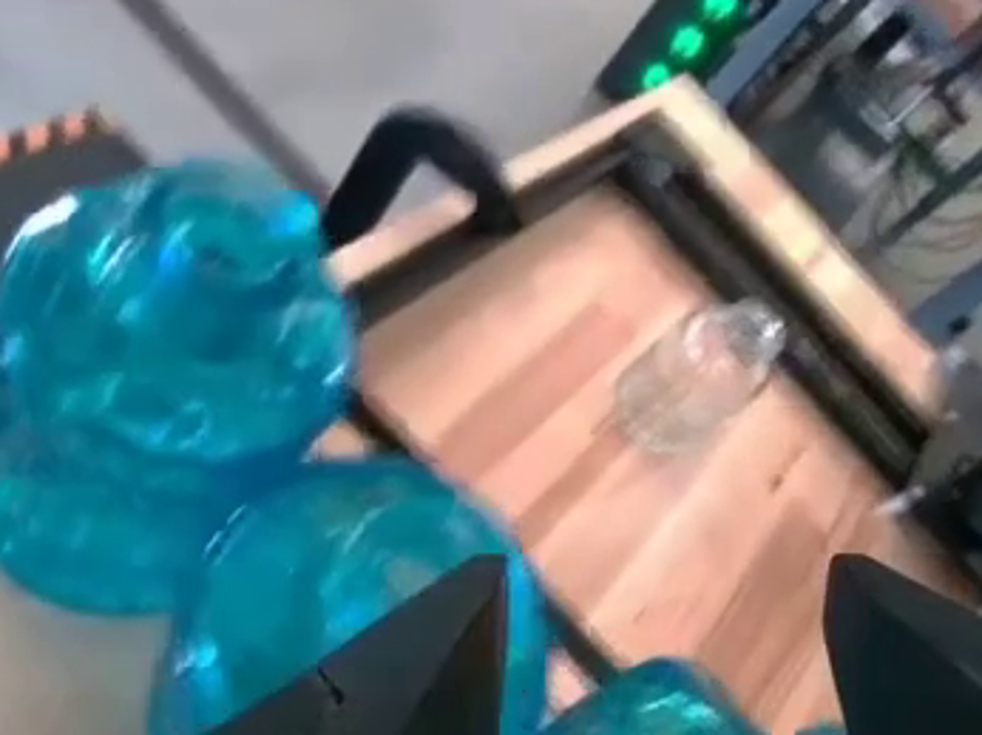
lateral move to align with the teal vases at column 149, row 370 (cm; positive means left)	8.6
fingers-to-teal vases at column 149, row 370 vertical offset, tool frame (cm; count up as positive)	1.3
